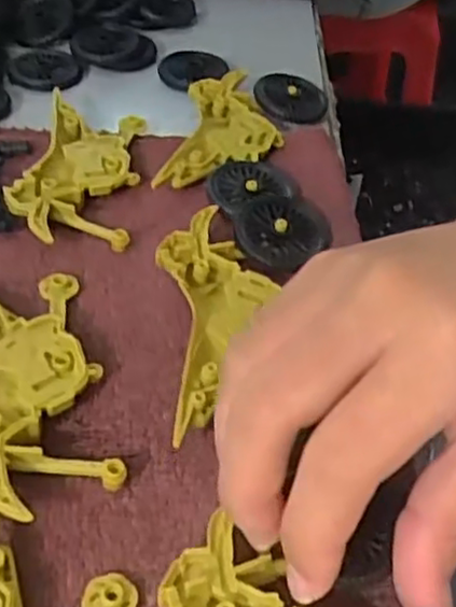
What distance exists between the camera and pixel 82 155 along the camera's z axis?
0.328 m

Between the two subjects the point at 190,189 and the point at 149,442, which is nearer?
the point at 149,442

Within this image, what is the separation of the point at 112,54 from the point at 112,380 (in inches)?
8.64

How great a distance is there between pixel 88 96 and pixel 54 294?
0.516 feet

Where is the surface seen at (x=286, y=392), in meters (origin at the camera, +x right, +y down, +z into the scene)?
(0.014, 0.021, 0.180)

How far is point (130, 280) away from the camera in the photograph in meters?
0.290

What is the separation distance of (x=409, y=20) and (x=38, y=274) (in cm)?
112.3

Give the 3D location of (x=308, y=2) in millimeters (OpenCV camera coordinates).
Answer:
(55, -204, 487)

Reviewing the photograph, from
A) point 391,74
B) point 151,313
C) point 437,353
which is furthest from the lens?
point 391,74

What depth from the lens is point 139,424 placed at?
24.7 cm

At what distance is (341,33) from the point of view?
3.901 feet

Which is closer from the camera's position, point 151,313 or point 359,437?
point 359,437

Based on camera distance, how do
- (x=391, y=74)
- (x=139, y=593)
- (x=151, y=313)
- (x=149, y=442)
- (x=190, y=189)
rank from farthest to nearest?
(x=391, y=74)
(x=190, y=189)
(x=151, y=313)
(x=149, y=442)
(x=139, y=593)

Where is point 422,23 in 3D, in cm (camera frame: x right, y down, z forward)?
(34.1, -49.2, 126.0)

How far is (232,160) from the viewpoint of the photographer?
1.094 feet

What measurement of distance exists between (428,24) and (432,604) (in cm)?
124.6

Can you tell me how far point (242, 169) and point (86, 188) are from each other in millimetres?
68

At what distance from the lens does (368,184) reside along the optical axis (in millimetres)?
1153

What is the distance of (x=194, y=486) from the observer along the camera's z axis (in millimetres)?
232

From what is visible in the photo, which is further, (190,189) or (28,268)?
(190,189)

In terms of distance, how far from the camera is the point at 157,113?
0.385 m

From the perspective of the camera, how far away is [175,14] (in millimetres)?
442

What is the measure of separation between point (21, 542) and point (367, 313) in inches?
4.62
